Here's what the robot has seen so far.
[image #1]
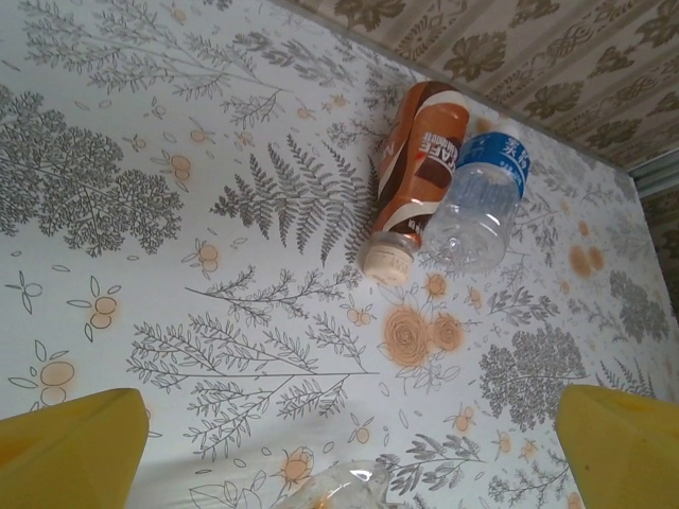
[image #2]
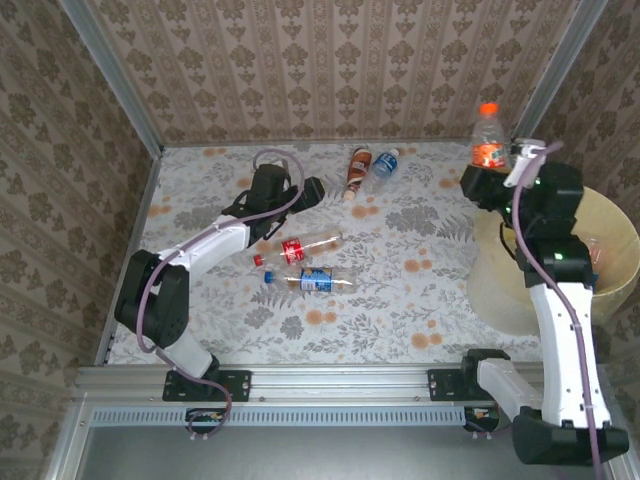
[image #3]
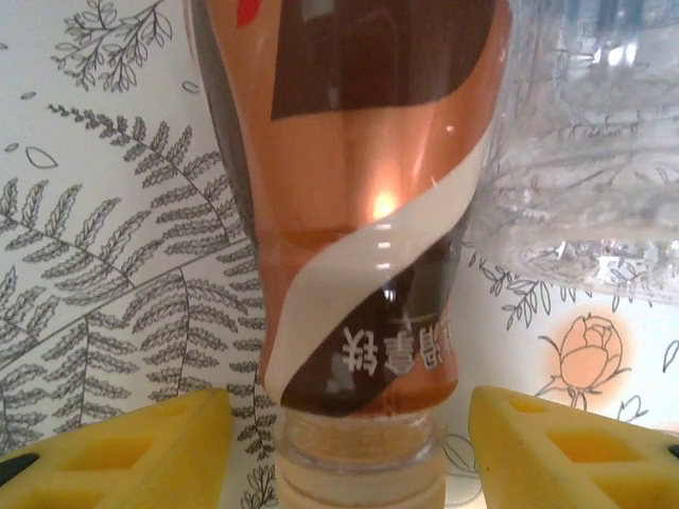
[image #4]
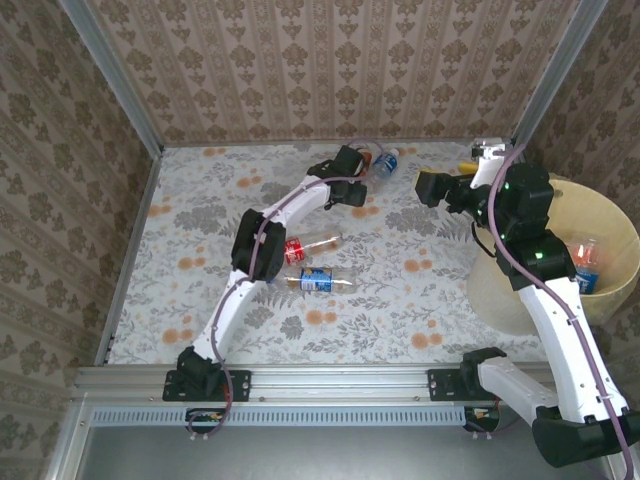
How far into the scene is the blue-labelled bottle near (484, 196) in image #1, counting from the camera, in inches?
approximately 12.6in
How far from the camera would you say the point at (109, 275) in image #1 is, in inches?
approximately 8.5in
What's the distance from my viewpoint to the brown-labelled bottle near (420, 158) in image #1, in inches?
approximately 11.6in
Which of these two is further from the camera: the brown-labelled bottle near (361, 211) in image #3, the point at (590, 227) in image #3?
the point at (590, 227) in image #3
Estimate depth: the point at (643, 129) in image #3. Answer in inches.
approximately 4.3in
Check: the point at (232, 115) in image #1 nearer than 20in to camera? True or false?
true
